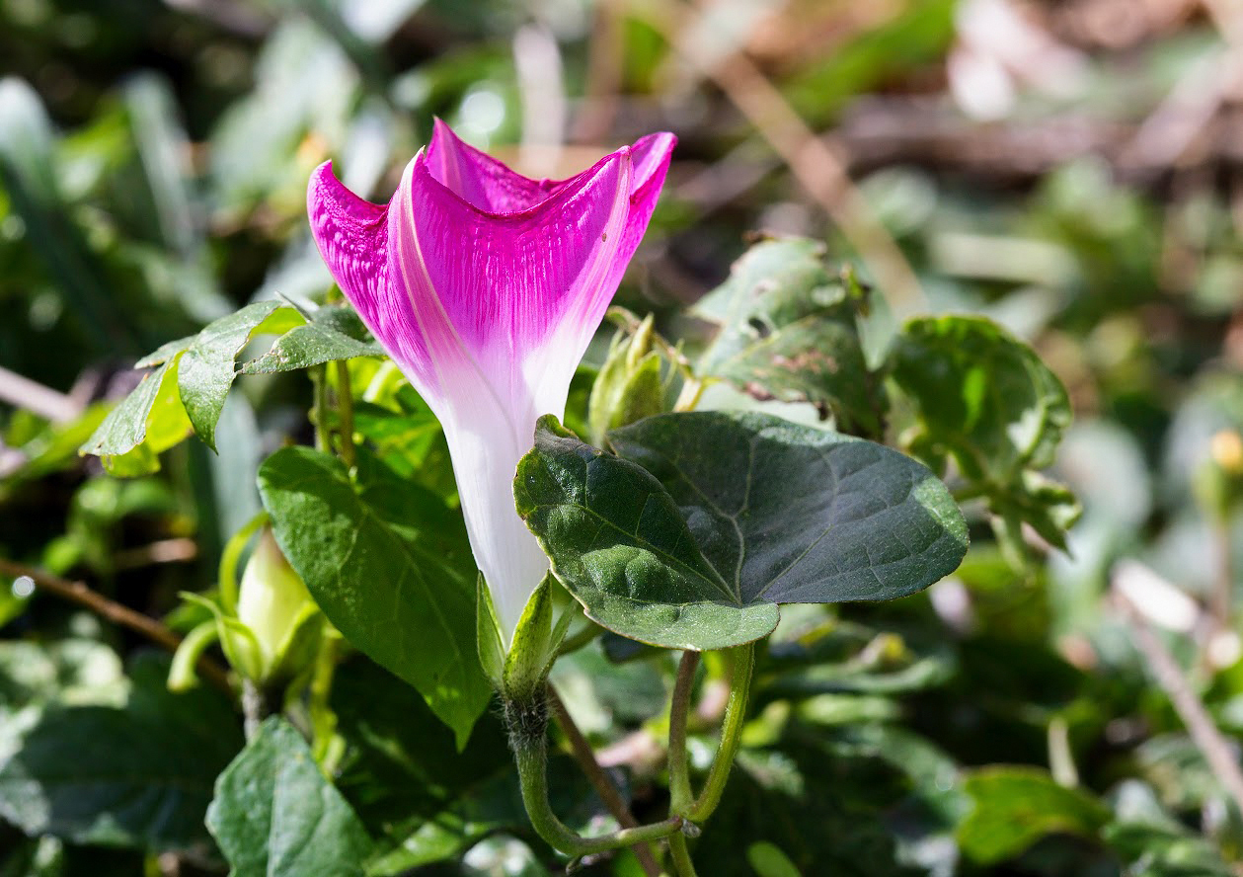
Question: Estimate how far the surface at (71,718) lies from the flower tube at (490,307) in the physical scene. Answer in cm. Return JSON.
Answer: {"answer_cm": 9.5}

Question: Which is nearer to the camera, would you say: the surface at (71,718) or the flower tube? Return JSON.
Answer: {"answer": "flower tube"}

Question: In this picture, how far from the camera is the surface at (438,537) (cm)? Return JSON.
Answer: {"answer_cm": 19.5}

Question: Find the distance between the surface at (366,404) and the camera. Answer in cm. Return JSON.
Answer: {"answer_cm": 20.7}

Question: Depth estimate for the surface at (277,594), please. Answer in cm. Return JSON.
Answer: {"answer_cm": 20.3}

Question: Estimate, in the real 3D scene, the distance from the surface at (438,537) to the surface at (366,404). Answer in cm. Return JSON.
Answer: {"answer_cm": 2.2}

